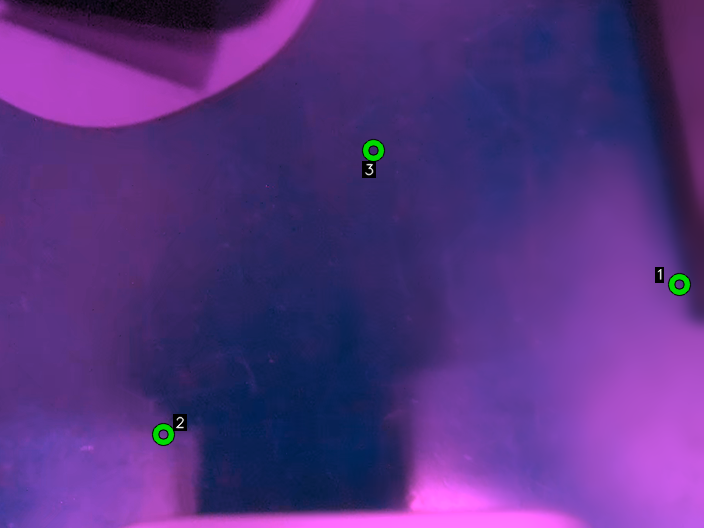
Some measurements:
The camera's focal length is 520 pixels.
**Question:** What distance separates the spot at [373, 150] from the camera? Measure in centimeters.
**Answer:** In camera coordinates, the spot at [373, 150] has a depth of 11.6 cm.

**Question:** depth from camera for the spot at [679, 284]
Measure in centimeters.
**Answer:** From where the picture was taken, the spot at [679, 284] is about 13.5 cm away.

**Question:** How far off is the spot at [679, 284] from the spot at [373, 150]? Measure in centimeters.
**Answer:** Measured in 3D, the distance from the spot at [373, 150] to the spot at [679, 284] is 8.5 cm.

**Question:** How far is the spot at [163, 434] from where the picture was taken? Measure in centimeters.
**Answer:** The range from the camera to the spot at [163, 434] is 11.8 cm.

